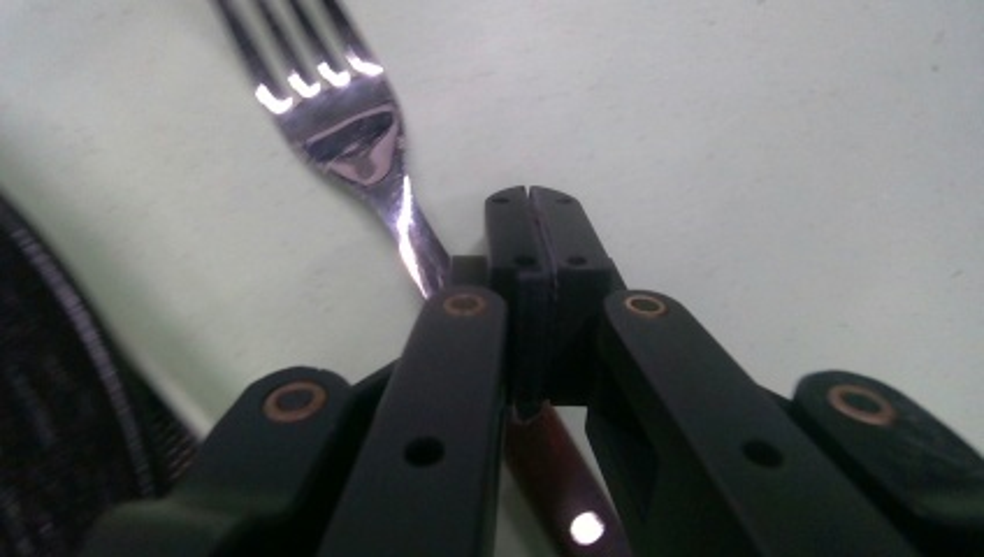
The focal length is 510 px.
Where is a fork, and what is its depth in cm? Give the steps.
Location: (330, 98)
Edges: (307, 159), (395, 98)
Apparent size = sqrt((395 - 307)^2 + (159 - 98)^2) = 107 px
Physical size ≈ 2.2 cm
Distance = focal length * physical size / apparent size = 510 * 2.2 / 107 = 10.5 cm
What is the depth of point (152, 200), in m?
0.099
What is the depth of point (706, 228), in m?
0.116
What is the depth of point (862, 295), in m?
0.122
